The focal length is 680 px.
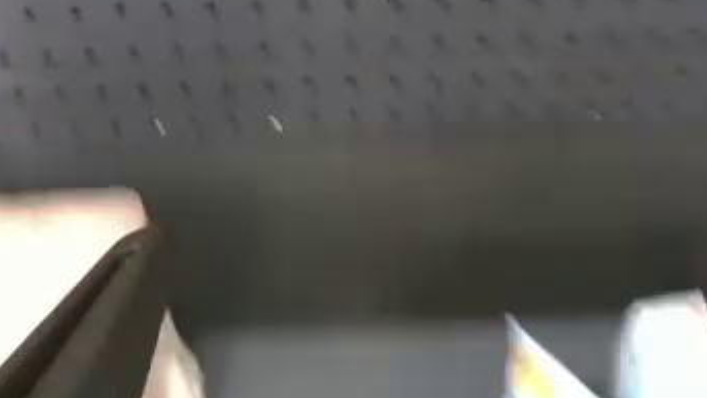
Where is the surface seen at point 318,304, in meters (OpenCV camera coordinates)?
(-0.019, 0.054, 0.343)

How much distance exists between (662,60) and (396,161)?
17.8 centimetres

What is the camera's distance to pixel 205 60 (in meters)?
0.43

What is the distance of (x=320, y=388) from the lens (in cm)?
30.2

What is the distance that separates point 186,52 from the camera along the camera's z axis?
1.415 feet

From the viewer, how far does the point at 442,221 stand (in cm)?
38.8

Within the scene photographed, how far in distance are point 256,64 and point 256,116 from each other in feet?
0.11

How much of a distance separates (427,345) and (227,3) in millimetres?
233

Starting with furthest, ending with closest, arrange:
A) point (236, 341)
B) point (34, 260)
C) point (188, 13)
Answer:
point (188, 13) → point (236, 341) → point (34, 260)

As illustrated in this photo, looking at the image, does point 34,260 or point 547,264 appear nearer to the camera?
point 34,260

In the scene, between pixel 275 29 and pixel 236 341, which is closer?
pixel 236 341

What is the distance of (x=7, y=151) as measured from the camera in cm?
47.8

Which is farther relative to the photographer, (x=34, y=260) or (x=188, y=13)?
(x=188, y=13)

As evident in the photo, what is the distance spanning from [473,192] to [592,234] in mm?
73

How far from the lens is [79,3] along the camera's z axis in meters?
0.41

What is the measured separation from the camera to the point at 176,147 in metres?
0.46

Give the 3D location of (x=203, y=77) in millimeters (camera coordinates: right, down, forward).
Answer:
(-95, -75, 441)

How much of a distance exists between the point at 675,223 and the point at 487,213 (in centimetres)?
10.8

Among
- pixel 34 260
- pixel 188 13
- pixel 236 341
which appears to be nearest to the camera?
pixel 34 260

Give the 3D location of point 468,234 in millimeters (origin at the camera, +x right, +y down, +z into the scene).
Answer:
(64, 20, 378)

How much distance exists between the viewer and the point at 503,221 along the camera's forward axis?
1.264 feet

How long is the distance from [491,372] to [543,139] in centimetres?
19.4

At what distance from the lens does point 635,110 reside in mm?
447
